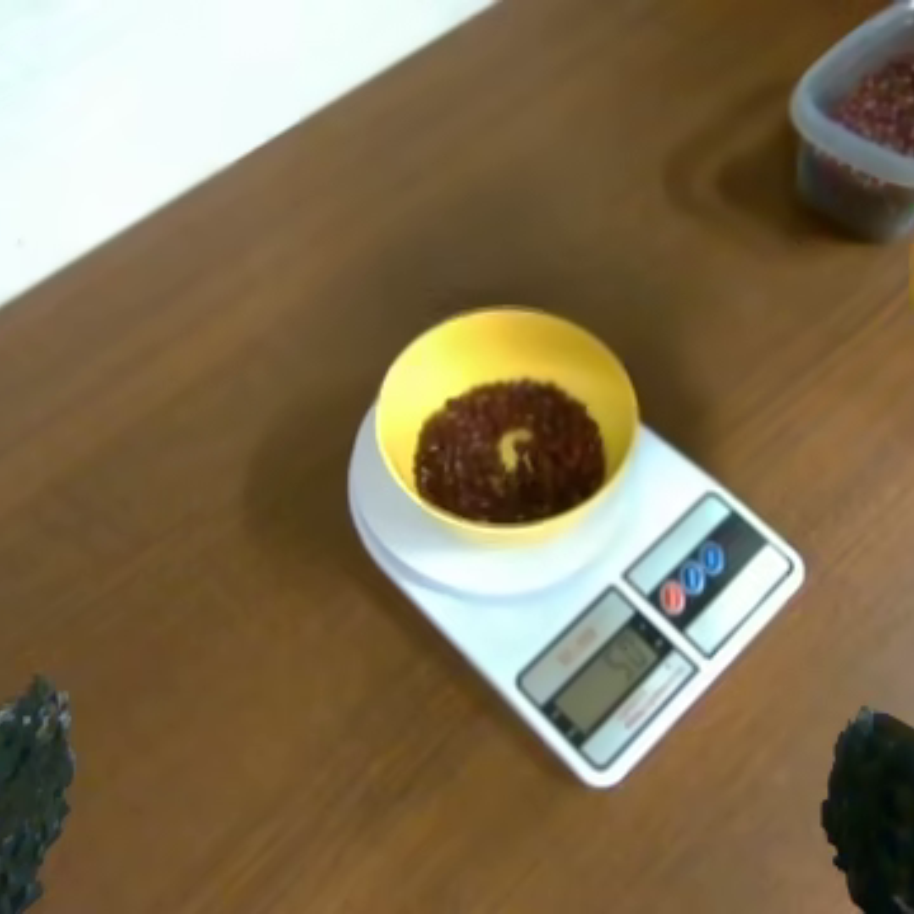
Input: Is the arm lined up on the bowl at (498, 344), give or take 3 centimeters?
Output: No.
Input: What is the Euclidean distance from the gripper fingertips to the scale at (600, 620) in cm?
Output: The fingertips are 31 centimeters from the scale.
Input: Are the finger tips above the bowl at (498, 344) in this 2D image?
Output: No.
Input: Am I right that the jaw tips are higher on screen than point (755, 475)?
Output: No.
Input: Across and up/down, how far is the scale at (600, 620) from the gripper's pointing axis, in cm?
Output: The gripper should go 6 centimeters to the right and 17 centimeters down.
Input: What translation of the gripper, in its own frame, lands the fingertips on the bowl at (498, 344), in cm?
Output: In the tool frame, the offset from the fingertips to the bowl at (498, 344) is 2 centimeters to the right, 6 centimeters down and 33 centimeters forward.
